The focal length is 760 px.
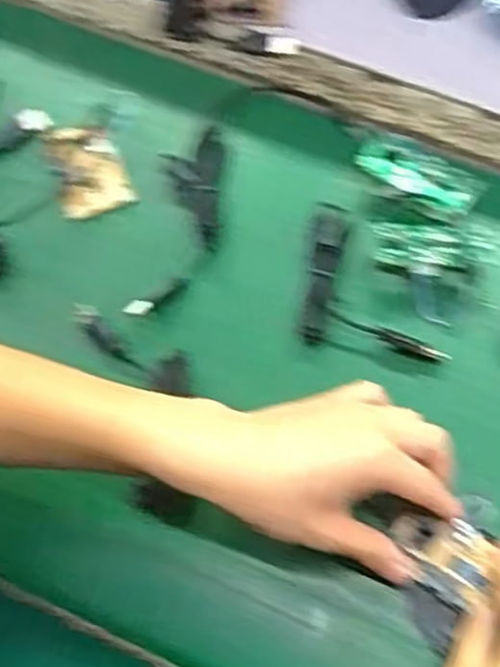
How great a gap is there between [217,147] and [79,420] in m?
0.28

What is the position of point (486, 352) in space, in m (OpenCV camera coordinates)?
(0.157, 0.012, 0.489)

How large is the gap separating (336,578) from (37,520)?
0.19 metres

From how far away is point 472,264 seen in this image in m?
0.52

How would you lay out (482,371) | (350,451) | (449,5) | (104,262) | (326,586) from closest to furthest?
1. (350,451)
2. (326,586)
3. (482,371)
4. (104,262)
5. (449,5)

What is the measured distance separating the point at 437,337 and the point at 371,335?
4.5 cm

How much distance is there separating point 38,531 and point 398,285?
284 mm

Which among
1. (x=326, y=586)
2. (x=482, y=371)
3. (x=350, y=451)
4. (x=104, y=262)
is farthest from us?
(x=104, y=262)

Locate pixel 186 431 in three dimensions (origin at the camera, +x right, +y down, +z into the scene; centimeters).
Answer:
(-3.2, 5.2, 39.7)

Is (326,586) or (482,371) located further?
(482,371)

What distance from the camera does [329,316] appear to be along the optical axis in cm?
51.1

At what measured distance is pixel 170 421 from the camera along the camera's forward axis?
1.326 ft

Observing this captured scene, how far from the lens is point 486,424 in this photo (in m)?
0.47

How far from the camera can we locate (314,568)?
44.6cm

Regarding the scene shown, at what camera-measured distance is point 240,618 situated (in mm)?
437

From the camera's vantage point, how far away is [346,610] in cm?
43.1

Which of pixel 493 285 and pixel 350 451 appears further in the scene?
pixel 493 285

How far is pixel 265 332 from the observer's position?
519 mm

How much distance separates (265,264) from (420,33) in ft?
0.82

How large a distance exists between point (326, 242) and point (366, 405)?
150mm

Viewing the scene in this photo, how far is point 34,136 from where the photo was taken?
629 mm

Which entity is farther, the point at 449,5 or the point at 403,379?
the point at 449,5

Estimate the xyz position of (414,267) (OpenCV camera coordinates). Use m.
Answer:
(0.110, -0.043, 0.504)
